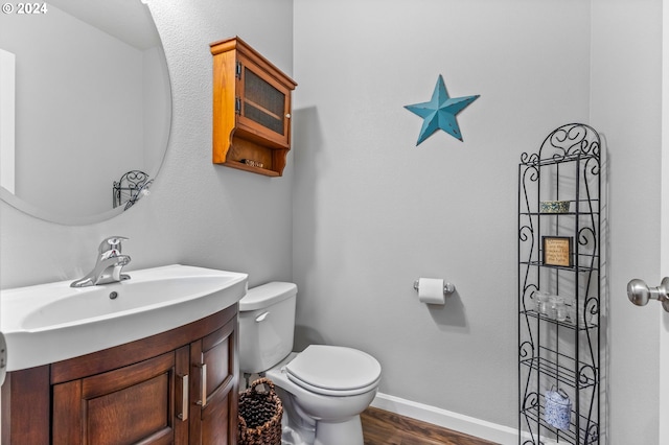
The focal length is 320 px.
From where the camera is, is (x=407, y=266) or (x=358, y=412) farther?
(x=407, y=266)

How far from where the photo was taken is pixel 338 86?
1.99m

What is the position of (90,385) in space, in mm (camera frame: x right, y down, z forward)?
(-473, 317, 625)

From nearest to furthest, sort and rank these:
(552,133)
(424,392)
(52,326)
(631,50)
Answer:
(52,326) < (631,50) < (552,133) < (424,392)

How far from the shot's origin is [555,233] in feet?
4.95

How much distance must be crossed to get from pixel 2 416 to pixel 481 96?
198 cm

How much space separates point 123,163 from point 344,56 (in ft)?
4.62

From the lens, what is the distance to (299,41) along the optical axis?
2119 millimetres

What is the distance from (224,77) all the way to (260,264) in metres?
0.95

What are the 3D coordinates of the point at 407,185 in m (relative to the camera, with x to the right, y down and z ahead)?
(0.41, -0.21, 1.81)

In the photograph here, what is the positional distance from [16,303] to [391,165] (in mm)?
1614

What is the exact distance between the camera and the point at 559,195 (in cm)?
151

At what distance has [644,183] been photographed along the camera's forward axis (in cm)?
104

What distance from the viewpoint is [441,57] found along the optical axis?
1736mm

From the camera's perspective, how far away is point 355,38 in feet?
6.38

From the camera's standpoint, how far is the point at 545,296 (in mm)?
1444

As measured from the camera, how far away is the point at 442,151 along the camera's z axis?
5.68 ft

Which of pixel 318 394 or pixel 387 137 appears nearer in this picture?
pixel 318 394

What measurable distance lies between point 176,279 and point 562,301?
5.13 ft

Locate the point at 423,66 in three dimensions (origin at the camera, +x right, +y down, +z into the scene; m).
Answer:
(0.49, -0.86, 1.78)

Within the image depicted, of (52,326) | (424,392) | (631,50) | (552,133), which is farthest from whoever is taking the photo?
(424,392)

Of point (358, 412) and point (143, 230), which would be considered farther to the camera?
point (358, 412)

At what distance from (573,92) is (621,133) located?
0.37m
